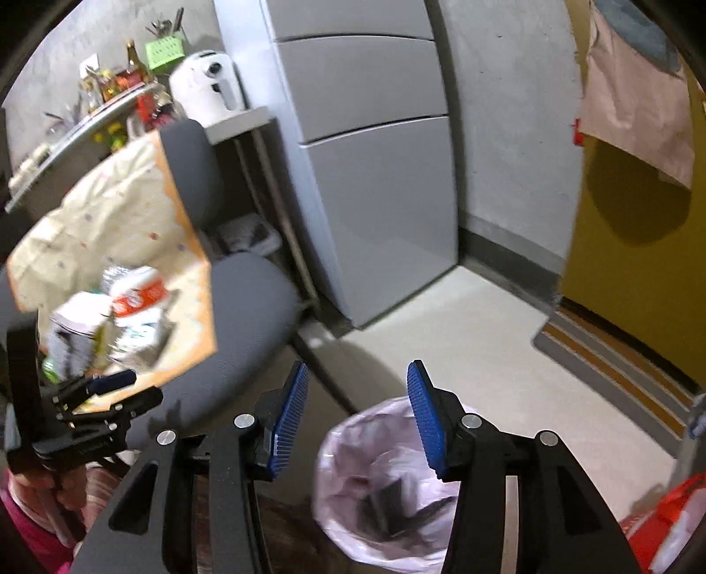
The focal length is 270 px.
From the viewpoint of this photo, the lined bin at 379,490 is 15.9 inches away.
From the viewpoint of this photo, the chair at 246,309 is 13.7 inches away.
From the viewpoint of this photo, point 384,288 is 35.1 inches away.
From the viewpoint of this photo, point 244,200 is 39.7 inches away.
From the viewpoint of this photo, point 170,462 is 2.1 inches away.
